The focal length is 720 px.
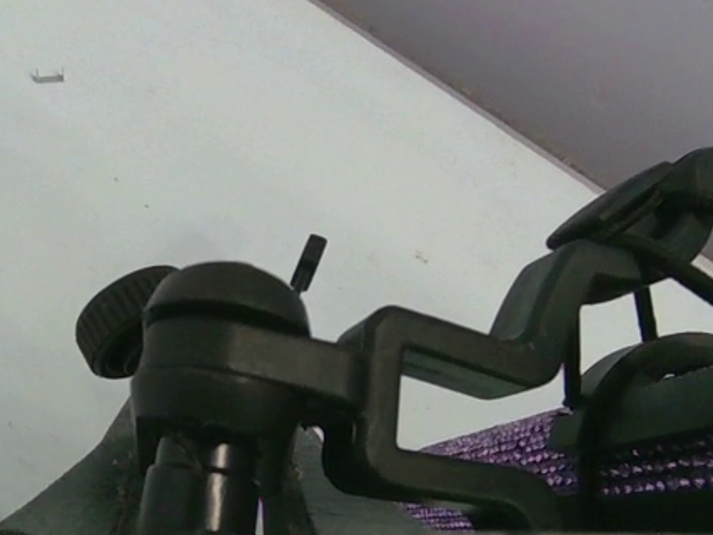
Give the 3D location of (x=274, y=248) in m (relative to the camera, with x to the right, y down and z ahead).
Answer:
(-0.038, -0.008, 0.323)

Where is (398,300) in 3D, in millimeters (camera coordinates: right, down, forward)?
(17, 15, 329)

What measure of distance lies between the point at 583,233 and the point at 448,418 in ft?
0.582

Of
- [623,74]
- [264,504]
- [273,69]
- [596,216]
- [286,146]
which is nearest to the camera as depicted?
[264,504]

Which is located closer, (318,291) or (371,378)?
(371,378)

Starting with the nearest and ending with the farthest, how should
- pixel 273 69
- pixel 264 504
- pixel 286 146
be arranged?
pixel 264 504, pixel 286 146, pixel 273 69

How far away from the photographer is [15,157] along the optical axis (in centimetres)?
30.6

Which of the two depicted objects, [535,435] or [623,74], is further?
[623,74]

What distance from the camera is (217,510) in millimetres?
89

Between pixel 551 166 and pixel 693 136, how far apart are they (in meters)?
0.084

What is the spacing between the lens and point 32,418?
24.9cm

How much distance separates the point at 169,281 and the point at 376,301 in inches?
8.64

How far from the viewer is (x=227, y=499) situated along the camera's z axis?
0.295 feet

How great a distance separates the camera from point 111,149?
325 millimetres

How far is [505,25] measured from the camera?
1.449 ft

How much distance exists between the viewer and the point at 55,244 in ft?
0.950

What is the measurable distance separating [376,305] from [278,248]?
5.0 cm

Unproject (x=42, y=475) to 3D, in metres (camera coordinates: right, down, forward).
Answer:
(-0.113, 0.075, 0.240)

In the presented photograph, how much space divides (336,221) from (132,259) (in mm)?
98

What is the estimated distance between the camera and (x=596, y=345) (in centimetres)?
35.5

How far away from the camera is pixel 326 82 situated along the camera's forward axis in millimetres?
390

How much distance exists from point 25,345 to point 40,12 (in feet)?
0.625

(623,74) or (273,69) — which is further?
(623,74)
